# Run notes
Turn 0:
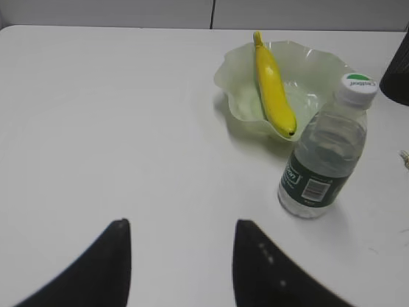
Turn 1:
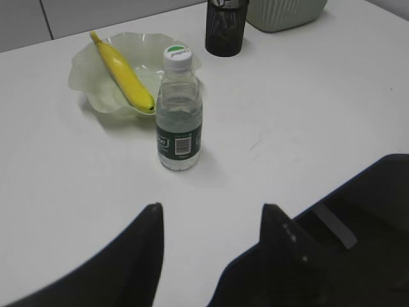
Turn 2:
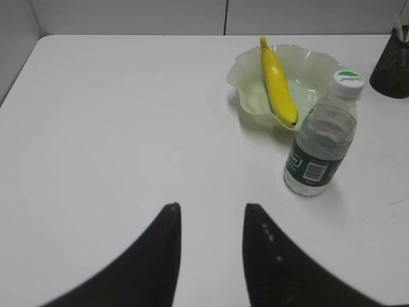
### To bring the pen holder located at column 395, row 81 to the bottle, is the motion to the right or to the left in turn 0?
left

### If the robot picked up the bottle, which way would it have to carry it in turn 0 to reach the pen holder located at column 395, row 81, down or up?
up

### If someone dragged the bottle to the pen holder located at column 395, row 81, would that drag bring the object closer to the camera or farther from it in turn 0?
farther

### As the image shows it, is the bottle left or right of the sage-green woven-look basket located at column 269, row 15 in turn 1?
left

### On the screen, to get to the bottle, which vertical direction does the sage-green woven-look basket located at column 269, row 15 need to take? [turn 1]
down

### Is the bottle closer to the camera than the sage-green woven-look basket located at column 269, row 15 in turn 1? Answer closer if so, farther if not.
closer

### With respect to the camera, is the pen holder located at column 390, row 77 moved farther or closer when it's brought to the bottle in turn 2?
closer

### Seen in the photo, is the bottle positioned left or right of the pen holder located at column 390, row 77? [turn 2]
left

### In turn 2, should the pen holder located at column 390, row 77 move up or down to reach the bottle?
down

